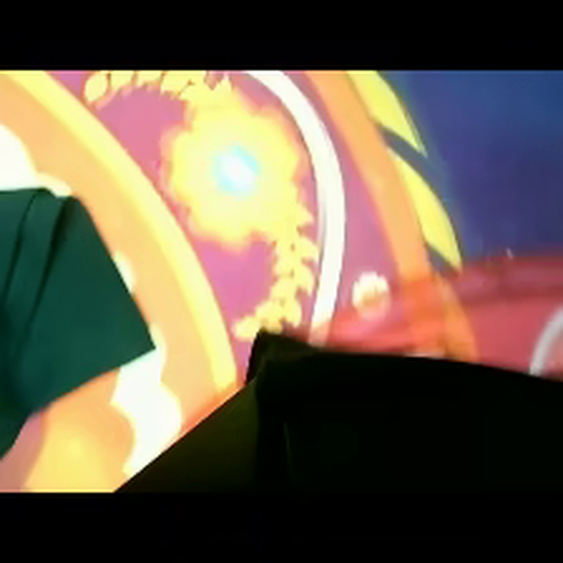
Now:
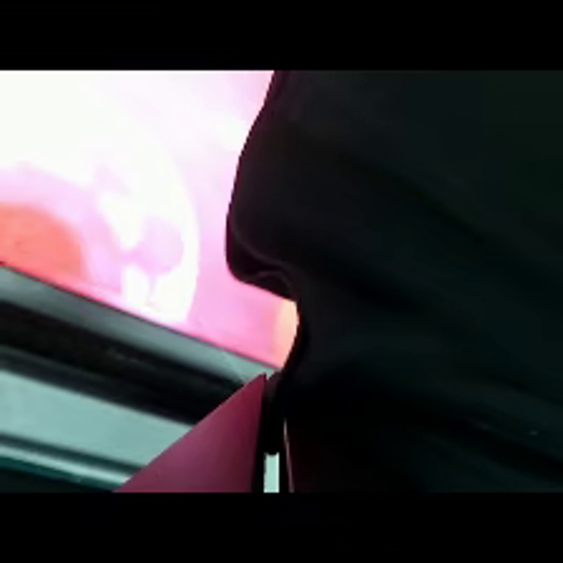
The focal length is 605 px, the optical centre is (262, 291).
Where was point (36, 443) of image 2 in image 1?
out of view
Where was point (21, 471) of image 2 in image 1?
out of view
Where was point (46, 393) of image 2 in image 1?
out of view
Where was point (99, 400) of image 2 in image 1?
out of view
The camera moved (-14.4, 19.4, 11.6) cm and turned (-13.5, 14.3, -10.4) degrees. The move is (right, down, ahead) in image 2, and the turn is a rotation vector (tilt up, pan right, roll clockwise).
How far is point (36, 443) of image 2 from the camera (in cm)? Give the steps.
In image 1: out of view, so can't triangulate
Depth by eye ≈ 28.0 cm
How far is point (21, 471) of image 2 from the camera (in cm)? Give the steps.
In image 1: out of view, so can't triangulate
Depth by eye ≈ 28.2 cm
